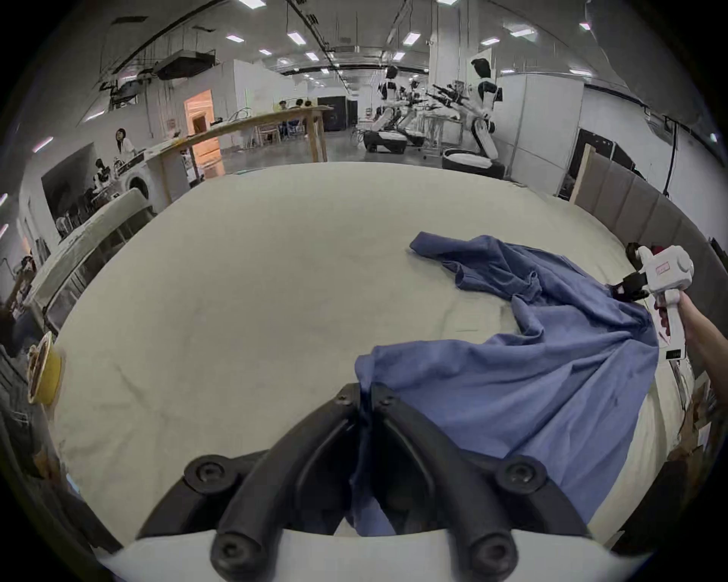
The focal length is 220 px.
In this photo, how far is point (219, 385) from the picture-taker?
176 mm

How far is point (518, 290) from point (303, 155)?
13.800 feet

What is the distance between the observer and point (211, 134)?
110.7cm

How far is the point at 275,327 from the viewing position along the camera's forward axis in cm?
23.0

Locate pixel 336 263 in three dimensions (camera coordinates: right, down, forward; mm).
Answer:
(-40, -41, 312)

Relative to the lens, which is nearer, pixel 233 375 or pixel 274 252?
pixel 233 375

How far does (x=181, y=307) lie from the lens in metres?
0.247

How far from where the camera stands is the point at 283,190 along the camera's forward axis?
0.569 m

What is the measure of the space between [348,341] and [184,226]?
0.590 meters

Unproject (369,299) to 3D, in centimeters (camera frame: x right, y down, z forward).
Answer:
(0.7, 0.9, 26.2)

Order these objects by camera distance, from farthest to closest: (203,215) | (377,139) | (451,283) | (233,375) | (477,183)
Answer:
(377,139) > (477,183) > (203,215) > (451,283) > (233,375)

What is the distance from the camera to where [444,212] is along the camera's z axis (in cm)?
45.3

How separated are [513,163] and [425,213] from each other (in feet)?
10.860

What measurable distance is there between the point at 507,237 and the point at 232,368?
52.9 cm

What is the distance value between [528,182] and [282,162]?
388.5 centimetres

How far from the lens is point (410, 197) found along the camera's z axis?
513mm

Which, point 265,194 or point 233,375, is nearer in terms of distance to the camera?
point 233,375

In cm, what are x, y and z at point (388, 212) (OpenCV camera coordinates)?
(5.2, -17.0, 43.9)

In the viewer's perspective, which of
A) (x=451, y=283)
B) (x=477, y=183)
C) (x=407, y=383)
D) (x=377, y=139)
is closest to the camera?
(x=407, y=383)

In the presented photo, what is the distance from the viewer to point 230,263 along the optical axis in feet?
1.038

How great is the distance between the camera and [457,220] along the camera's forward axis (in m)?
0.427

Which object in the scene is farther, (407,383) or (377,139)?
(377,139)

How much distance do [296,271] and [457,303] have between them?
0.740 feet
